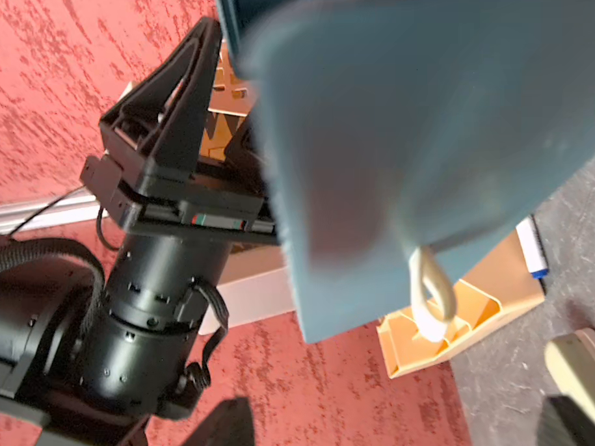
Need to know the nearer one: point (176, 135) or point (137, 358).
Comparing point (176, 135) with point (137, 358), the nearer to the camera is point (176, 135).
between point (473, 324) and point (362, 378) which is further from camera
Between point (362, 378) and point (473, 324), the one that lies farther from the camera is point (362, 378).
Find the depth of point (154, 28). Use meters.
Measured from the camera, point (154, 28) is 0.508 m away.
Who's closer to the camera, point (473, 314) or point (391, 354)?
The nearer to the camera, of point (473, 314) and point (391, 354), is point (473, 314).
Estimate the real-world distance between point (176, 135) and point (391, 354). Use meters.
The vector from point (176, 135) to point (391, 354) has a length of 0.509 m.
